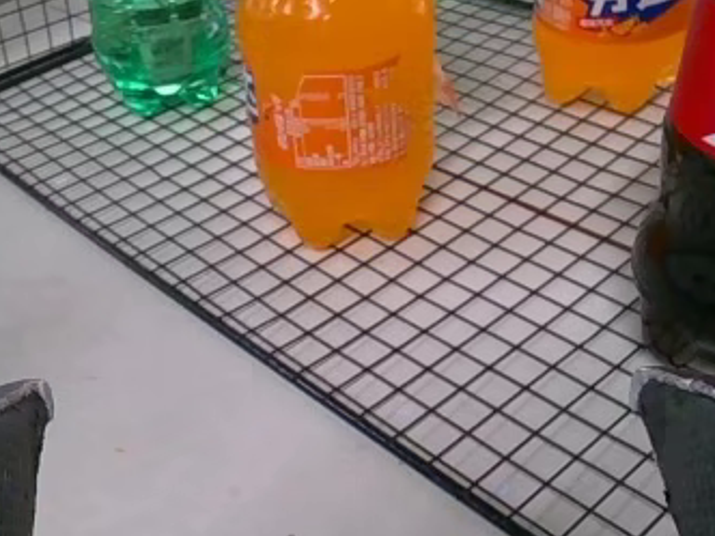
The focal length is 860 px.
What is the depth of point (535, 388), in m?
0.223
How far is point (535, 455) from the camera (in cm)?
20.8
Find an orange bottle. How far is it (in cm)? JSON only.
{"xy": [339, 13], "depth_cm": 24.1}
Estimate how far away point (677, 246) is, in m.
0.215
